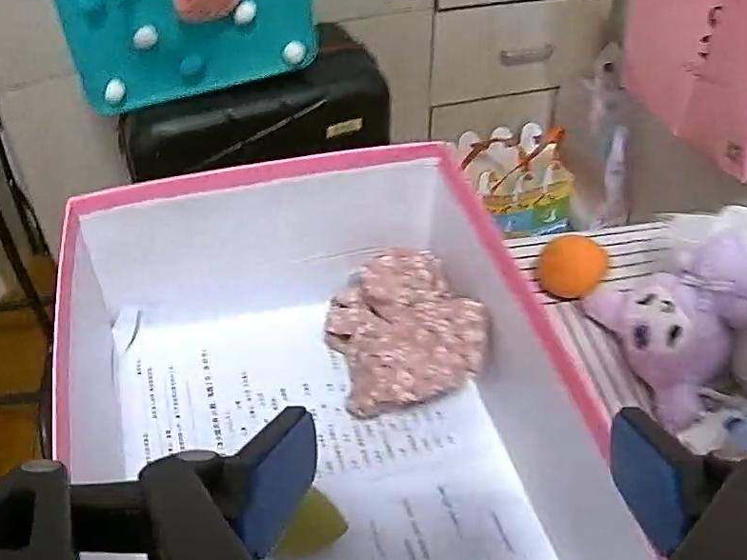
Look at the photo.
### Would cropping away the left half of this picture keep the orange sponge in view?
yes

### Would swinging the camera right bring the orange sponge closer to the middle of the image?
yes

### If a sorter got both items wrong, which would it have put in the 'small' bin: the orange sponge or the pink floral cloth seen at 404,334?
the pink floral cloth

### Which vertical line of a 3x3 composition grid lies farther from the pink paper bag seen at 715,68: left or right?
left

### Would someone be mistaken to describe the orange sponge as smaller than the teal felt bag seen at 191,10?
no

